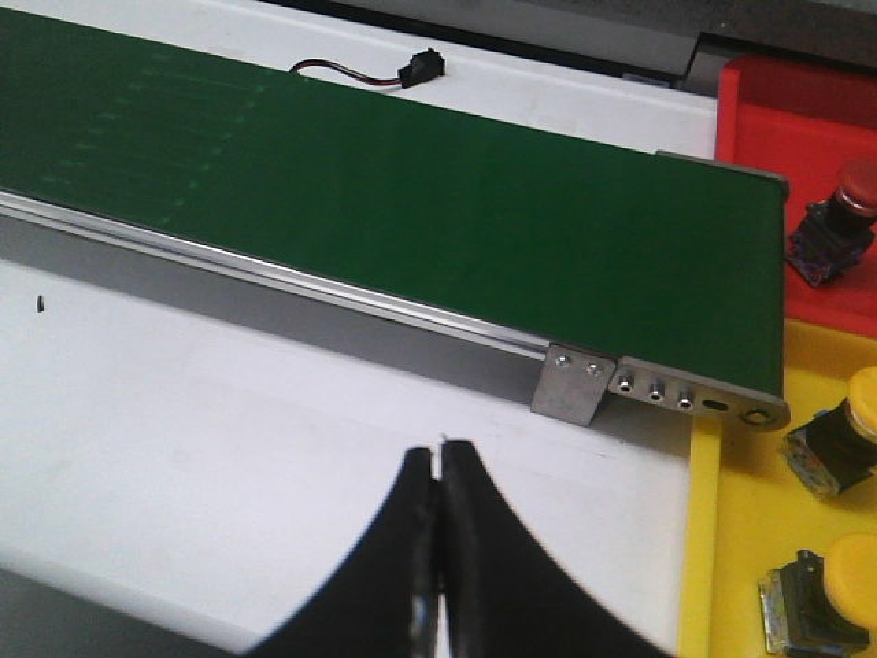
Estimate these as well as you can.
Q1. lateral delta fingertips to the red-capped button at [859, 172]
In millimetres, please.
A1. right 240mm

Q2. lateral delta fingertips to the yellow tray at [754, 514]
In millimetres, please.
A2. right 161mm

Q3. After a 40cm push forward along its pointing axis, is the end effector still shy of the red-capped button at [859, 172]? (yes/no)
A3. no

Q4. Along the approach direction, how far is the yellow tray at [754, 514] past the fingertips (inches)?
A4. 7.7in

